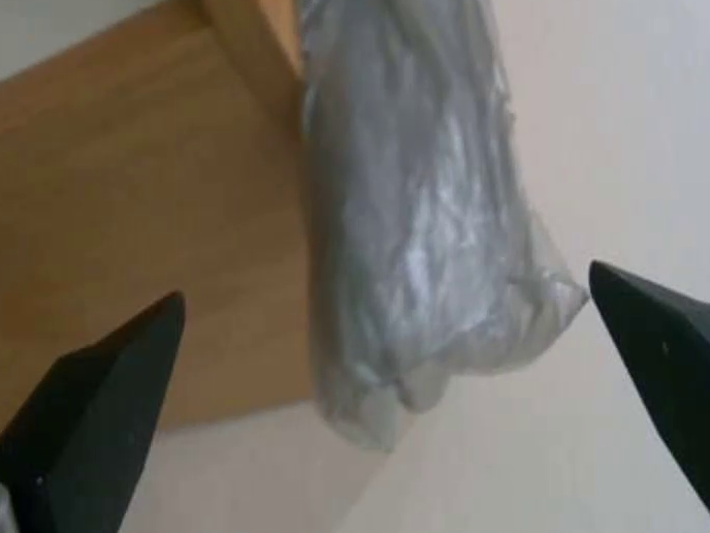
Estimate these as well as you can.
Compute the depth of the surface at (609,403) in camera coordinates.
~36.6cm
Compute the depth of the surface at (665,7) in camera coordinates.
~42.3cm
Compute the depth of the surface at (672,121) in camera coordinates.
~40.0cm
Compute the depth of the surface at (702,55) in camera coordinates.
~40.4cm
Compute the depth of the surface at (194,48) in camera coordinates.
~12.7cm
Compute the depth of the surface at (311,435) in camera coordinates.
~43.2cm
